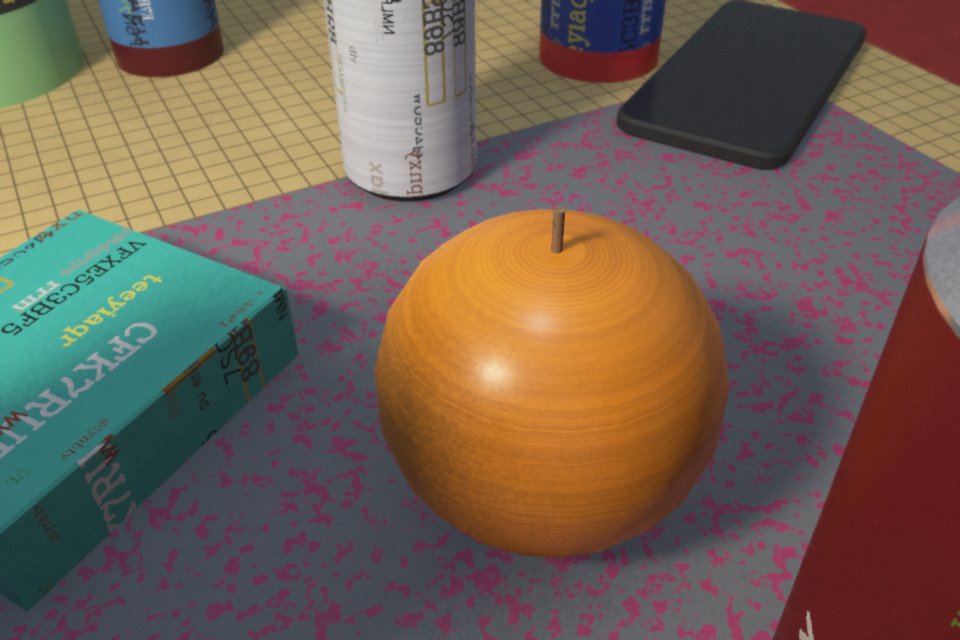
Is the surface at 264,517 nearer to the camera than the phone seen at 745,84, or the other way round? the surface at 264,517
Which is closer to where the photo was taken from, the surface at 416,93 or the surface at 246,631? the surface at 246,631
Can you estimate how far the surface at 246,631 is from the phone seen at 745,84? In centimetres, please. about 31.5 centimetres
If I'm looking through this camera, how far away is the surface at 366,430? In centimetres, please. about 25.7 centimetres
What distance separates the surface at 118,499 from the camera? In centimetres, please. about 22.8 centimetres
